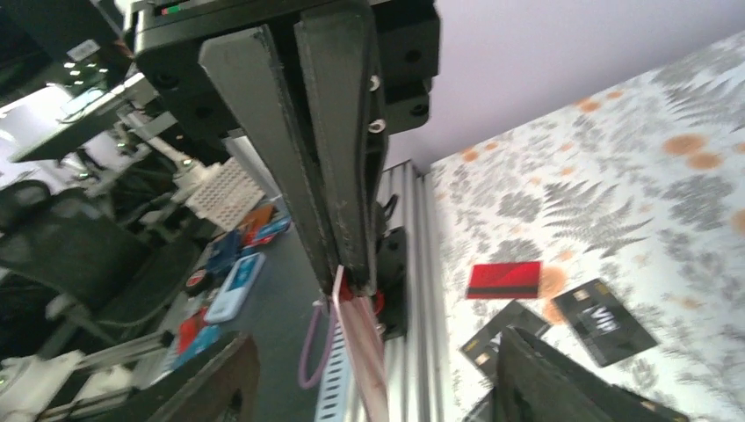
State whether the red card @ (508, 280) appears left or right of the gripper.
right
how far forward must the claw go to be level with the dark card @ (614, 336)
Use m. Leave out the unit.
0.20
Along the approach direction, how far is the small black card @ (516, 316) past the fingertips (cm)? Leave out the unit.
25
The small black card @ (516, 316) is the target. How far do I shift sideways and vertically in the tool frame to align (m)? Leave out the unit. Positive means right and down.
0.15, 0.20
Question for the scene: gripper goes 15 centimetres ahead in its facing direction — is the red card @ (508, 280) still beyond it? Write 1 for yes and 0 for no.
1
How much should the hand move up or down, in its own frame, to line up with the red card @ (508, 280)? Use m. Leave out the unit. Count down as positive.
0.19
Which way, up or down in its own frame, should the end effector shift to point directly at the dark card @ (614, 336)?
down
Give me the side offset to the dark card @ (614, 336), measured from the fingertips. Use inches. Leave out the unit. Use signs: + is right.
8
